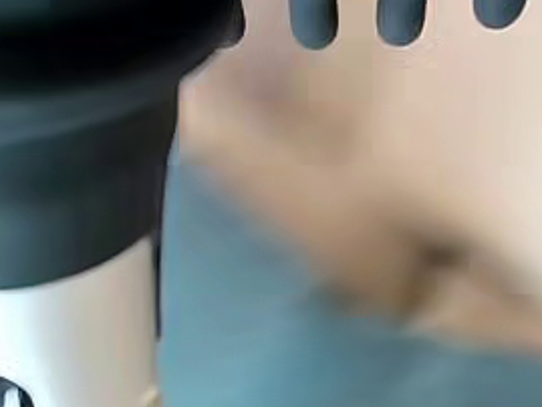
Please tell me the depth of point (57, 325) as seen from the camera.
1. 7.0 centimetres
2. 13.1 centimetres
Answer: 1
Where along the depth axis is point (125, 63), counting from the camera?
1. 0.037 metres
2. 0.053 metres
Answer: 2
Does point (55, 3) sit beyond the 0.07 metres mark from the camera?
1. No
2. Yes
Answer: 1
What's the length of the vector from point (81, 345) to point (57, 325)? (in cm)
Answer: 0.5 centimetres
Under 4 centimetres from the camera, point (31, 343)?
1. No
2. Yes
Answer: 1
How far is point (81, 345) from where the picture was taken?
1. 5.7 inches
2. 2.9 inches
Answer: 2
